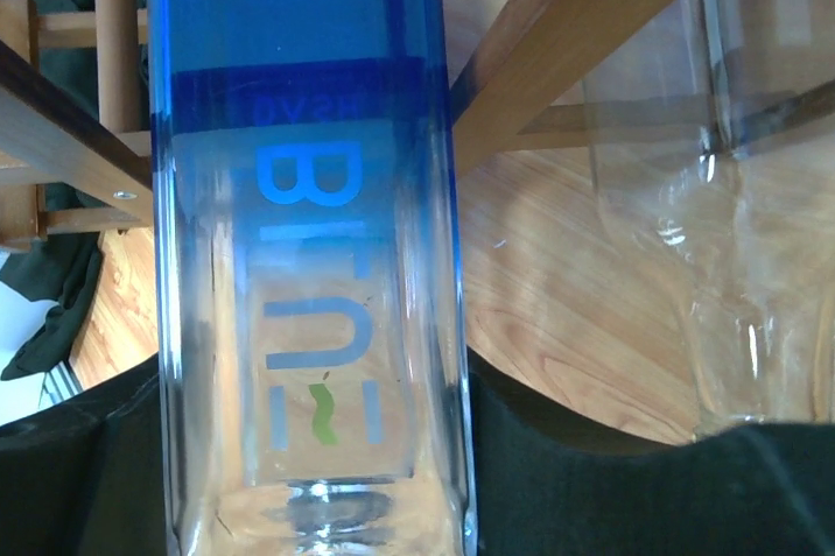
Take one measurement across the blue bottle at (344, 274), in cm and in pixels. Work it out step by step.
Real span ≈ 5.4 cm
Edge pixels: (158, 282), (459, 270)
Span in pixels = sqrt((459 - 158)^2 + (282 - 270)^2) = 301 px
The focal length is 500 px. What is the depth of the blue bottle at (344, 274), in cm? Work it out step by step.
Depth = focal length * real span / span in pixels = 500 * 5.4 / 301 = 9.0 cm
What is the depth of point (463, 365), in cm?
9.2
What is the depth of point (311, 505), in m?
0.084
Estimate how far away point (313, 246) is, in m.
0.087
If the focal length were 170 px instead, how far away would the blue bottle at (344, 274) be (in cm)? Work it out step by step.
Depth = focal length * real span / span in pixels = 170 * 5.4 / 301 = 3.0 cm
